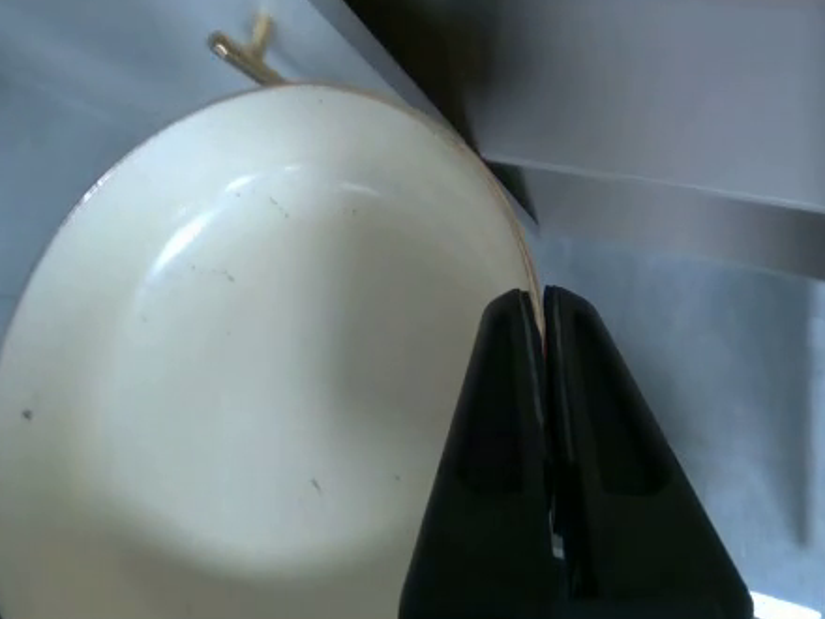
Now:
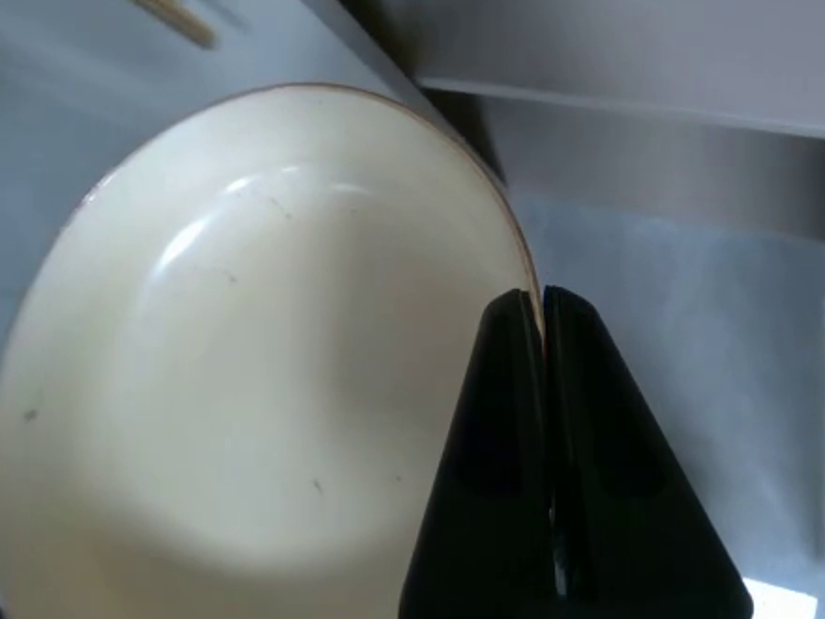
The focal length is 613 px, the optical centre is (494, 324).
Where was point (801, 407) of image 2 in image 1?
[785, 414]
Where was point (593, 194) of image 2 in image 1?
[610, 234]
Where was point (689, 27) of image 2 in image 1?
[683, 125]
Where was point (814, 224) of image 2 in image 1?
[791, 262]
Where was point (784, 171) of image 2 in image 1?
[767, 219]
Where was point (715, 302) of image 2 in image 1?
[712, 324]
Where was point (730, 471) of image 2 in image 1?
[725, 468]
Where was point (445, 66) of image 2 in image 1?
[500, 148]
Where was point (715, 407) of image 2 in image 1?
[712, 413]
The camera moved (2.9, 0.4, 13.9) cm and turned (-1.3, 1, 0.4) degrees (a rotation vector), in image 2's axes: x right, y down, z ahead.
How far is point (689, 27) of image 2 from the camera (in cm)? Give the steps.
Match in image 1: (683, 125)
Lens distortion: small
Corrected for the turn = (683, 125) rotated by (1.3, -1, -0.4) degrees = (671, 109)
Shift in y = 109 - 27 = 82 px
Pixels from centre = 109 - 324 = -215 px
Depth = (focal length × move down - pixels from centre × move ahead) / shift = (613 × 0.4 - (-215) × 13.9) / 82 = (245.2 - (-2988.5)) / 82 = 3233.7 / 82 = 39.4 cm
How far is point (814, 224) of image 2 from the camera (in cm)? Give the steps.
Match in image 1: (791, 262)
Lens distortion: small
Corrected for the turn = (791, 262) rotated by (1.3, -1, -0.4) degrees = (778, 246)
Shift in x = 778 - 814 = -36 px
Pixels from centre = 778 - 494 = 284 px
Depth = (focal length × move right - pixels from centre × move ahead) / shift = (613 × 2.9 - 284 × 13.9) / (-36) = (1777.7 - 3947.6) / (-36) = -2169.9 / (-36) = 60.3 cm
